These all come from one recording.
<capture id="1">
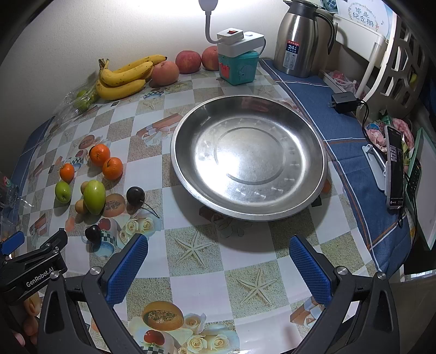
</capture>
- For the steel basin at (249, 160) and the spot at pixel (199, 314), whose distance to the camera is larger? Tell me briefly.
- The steel basin at (249, 160) is further.
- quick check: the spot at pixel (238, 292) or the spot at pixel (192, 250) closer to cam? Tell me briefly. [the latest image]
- Closer: the spot at pixel (238, 292)
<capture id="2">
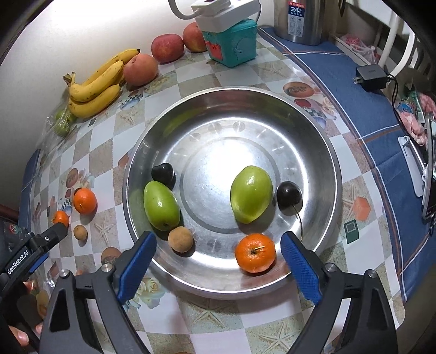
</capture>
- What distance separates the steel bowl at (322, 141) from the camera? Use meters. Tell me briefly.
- Roughly 0.148 m.
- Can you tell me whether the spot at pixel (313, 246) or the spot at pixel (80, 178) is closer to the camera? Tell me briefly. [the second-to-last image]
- Looks like the spot at pixel (313, 246).
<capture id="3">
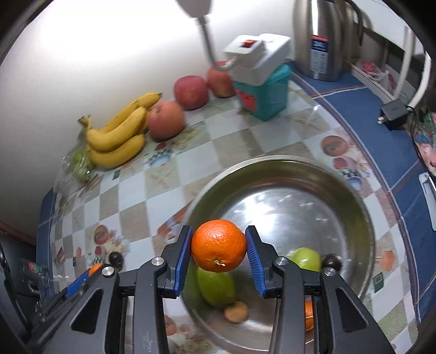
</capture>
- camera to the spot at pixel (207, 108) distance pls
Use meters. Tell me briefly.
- The depth is 0.317 m.
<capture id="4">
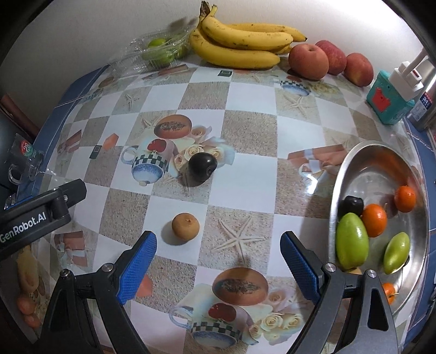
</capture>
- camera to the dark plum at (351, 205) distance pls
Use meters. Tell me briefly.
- The depth is 0.130 m.
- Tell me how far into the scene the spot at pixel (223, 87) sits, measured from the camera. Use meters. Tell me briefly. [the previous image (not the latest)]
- It's about 0.288 m away.
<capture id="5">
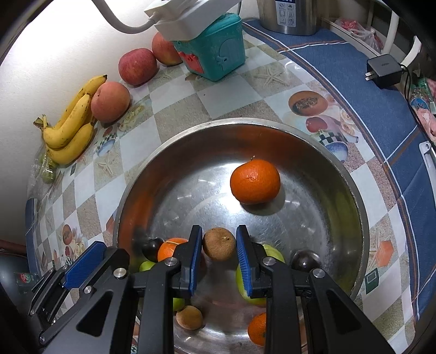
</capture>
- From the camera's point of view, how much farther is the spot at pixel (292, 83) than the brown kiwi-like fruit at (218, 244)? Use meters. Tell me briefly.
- Just about 0.058 m.
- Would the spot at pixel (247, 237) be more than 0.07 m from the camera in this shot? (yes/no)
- yes
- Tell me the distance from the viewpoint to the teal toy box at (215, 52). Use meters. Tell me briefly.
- 0.151 m.
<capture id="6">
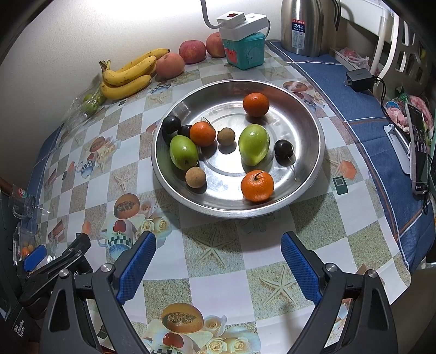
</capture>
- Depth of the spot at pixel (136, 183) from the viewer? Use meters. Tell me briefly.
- Roughly 0.238 m from the viewpoint.
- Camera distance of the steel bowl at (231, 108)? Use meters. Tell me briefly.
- 0.259 m.
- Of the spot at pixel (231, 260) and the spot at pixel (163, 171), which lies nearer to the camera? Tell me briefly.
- The spot at pixel (231, 260) is closest.
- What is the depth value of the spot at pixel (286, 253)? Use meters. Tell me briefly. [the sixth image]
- Looks like 0.098 m.
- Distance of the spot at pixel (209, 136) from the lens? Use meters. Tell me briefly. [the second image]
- The spot at pixel (209, 136) sits about 0.206 m away.
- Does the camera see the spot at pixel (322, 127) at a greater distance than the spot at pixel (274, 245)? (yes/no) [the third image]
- yes
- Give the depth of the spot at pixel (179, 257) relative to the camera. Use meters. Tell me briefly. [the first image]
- Maybe 0.189 m.
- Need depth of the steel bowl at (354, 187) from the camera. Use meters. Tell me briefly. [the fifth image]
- It's roughly 0.099 m from the lens.
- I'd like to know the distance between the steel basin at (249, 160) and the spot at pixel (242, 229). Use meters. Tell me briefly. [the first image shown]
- Approximately 0.106 m.
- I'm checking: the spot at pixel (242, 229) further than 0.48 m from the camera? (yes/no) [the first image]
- no
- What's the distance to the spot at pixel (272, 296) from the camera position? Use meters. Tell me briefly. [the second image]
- I'd estimate 0.142 m.
